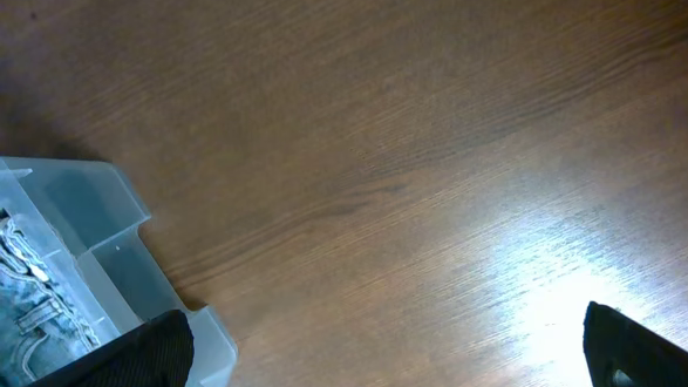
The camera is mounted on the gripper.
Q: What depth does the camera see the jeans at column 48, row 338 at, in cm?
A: 28.1
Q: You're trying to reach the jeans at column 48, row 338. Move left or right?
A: left
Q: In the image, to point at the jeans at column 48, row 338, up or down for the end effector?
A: down
